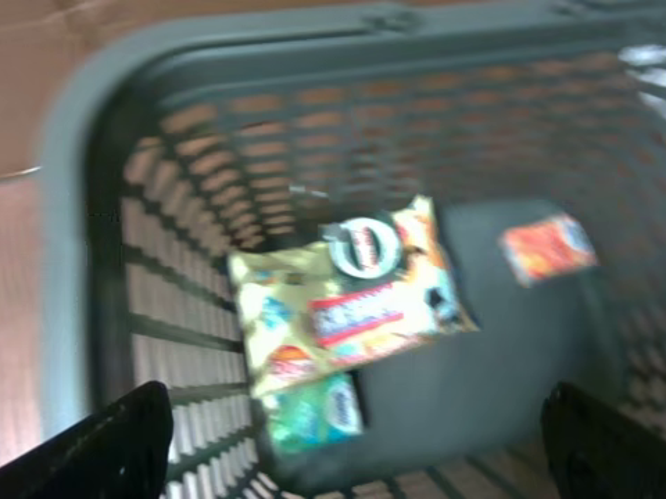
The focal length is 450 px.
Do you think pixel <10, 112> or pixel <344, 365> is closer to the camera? pixel <344, 365>
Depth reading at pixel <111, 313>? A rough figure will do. ~20cm
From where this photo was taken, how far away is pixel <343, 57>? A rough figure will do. ~23cm
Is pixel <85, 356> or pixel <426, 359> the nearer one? pixel <85, 356>
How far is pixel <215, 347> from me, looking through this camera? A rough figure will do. ~33cm
